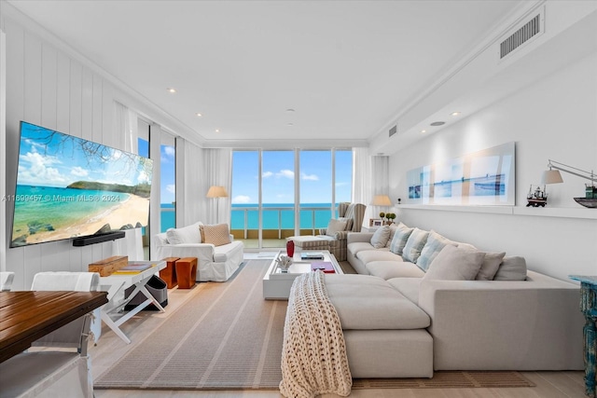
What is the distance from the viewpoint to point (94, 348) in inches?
98.2

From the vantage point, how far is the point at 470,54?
9.04ft

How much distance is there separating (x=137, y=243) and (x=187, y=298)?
1.03m

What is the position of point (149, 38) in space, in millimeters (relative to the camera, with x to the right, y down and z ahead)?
(-1316, -1419, 2602)

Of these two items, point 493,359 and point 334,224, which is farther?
point 334,224

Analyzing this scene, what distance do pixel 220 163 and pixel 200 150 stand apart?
55 cm

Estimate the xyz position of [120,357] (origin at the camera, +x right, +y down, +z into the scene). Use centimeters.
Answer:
(-142, 126, 234)

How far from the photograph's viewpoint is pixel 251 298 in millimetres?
3744

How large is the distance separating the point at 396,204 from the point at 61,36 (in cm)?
582

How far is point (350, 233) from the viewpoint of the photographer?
5.68m

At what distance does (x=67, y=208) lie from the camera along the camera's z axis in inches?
102

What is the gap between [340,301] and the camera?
7.28 ft

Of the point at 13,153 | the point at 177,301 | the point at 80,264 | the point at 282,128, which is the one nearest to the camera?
the point at 13,153

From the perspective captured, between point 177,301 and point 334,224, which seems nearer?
point 177,301

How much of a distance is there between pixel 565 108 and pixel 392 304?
2.07 meters

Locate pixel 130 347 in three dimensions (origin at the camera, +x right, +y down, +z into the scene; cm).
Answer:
(-144, 126, 251)

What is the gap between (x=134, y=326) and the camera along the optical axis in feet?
9.64

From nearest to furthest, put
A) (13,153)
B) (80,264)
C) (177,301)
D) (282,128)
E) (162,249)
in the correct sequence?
1. (13,153)
2. (80,264)
3. (177,301)
4. (162,249)
5. (282,128)

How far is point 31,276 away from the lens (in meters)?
2.41

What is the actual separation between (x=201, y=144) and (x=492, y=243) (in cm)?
592

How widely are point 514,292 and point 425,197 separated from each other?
285cm

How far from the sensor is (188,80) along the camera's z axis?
11.5 feet

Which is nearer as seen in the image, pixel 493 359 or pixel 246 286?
pixel 493 359
